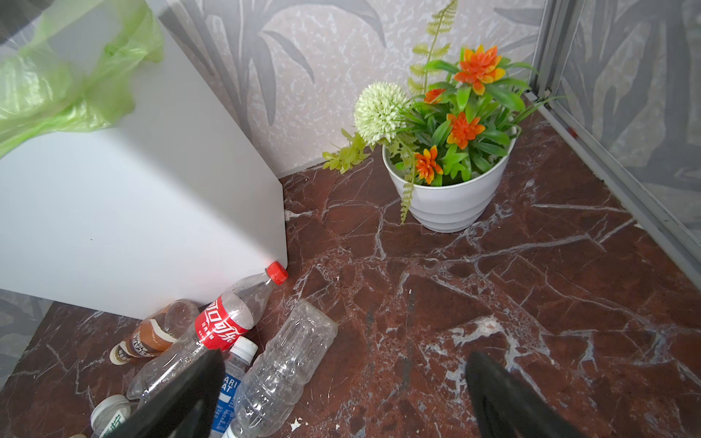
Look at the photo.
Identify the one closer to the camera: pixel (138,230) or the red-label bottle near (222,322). pixel (138,230)
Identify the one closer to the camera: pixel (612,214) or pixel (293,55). pixel (612,214)
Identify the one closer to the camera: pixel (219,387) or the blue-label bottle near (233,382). pixel (219,387)
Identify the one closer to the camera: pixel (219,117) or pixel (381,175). pixel (219,117)
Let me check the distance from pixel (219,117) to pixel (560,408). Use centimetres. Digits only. 48.4
